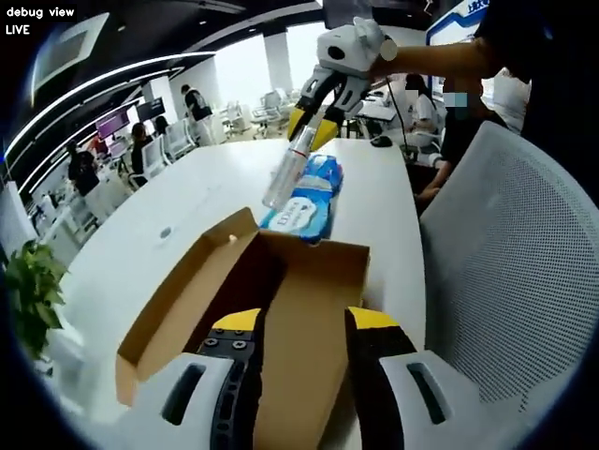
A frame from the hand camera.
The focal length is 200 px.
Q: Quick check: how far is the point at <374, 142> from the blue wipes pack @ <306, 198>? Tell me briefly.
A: ~49.2 centimetres
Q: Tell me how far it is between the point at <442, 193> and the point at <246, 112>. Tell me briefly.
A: About 502.0 centimetres apart.
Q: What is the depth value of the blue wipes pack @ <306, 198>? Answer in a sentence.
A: It's roughly 41.8 centimetres from the lens.
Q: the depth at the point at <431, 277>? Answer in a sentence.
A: That's 29.3 centimetres.
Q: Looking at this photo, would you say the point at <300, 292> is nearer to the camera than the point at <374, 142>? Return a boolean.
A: True
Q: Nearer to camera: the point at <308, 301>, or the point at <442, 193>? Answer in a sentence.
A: That's the point at <308, 301>.
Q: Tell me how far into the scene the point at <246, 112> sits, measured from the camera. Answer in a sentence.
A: It's roughly 419.3 centimetres from the lens.
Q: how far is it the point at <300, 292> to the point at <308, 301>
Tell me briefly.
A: Estimated: 2.0 centimetres.
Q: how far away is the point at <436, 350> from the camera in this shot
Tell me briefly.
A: About 19.5 centimetres from the camera.
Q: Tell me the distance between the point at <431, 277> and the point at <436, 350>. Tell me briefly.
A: About 13.6 centimetres.
